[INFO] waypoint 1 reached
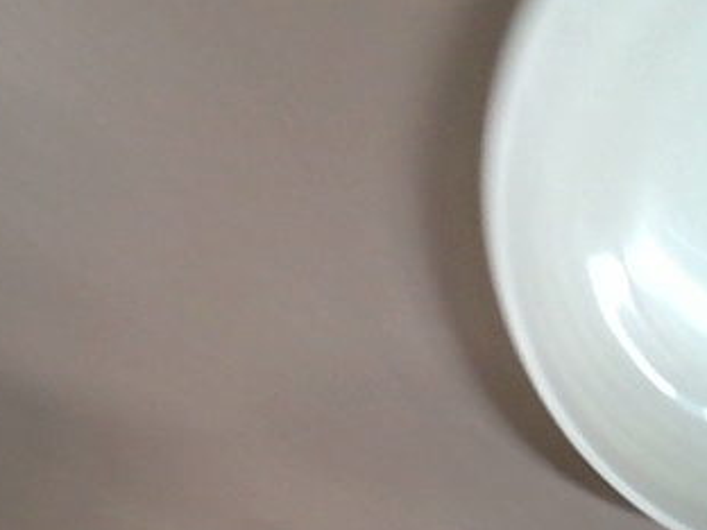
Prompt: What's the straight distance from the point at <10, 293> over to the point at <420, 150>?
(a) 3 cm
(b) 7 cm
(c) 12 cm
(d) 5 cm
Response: c

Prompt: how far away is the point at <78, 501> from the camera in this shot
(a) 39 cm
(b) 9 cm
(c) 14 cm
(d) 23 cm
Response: d

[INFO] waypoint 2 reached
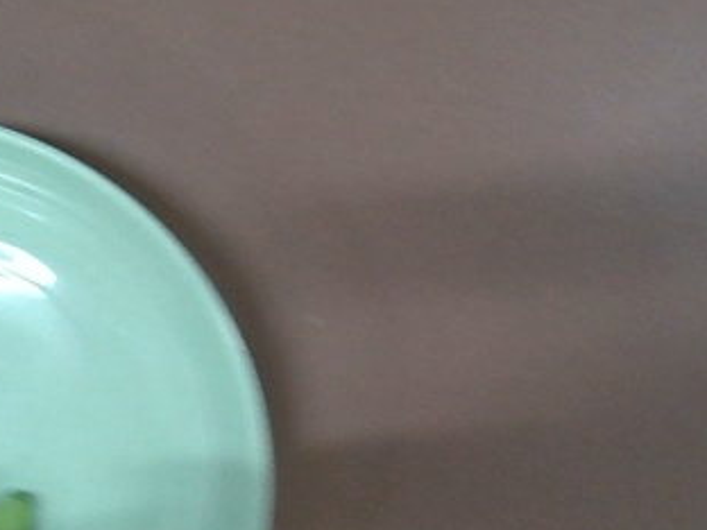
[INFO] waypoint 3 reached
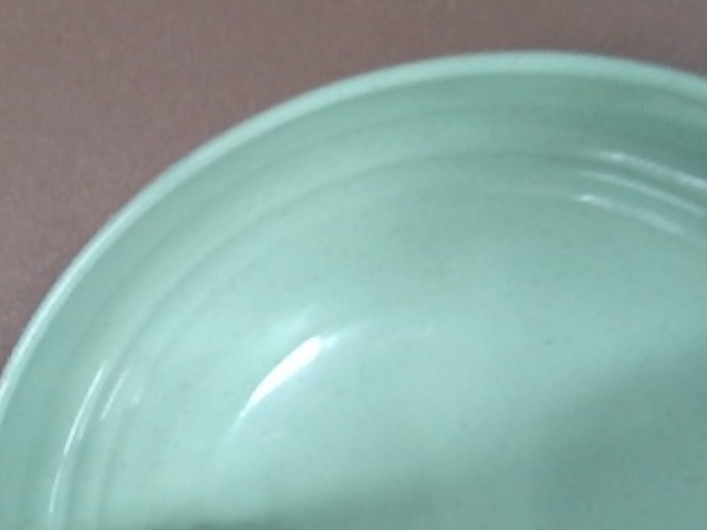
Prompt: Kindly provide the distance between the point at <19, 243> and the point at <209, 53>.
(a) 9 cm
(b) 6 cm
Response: b

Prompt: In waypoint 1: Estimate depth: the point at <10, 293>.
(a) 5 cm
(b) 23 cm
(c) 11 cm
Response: b

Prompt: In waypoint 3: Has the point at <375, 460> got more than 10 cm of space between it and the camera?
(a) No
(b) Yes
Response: b

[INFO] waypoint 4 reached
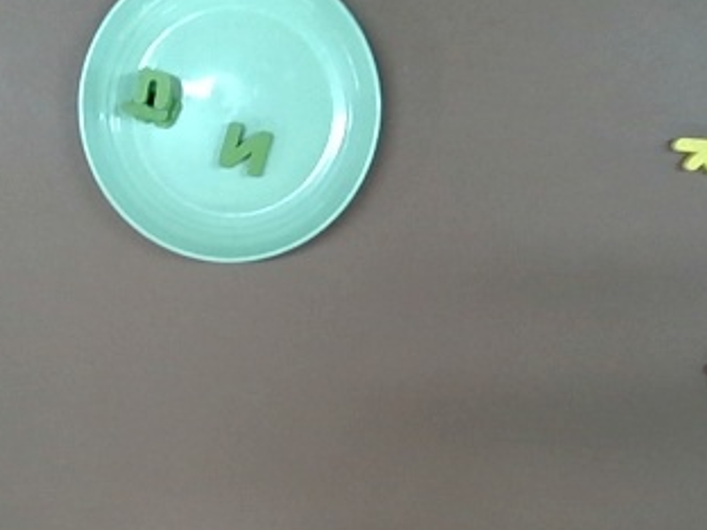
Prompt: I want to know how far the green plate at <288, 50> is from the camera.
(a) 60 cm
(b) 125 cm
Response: a

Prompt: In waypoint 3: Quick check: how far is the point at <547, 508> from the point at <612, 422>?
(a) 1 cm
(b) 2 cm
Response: b

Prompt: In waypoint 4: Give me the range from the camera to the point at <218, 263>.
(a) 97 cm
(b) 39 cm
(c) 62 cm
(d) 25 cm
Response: c

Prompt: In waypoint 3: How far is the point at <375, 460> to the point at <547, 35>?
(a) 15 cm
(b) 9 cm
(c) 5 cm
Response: b

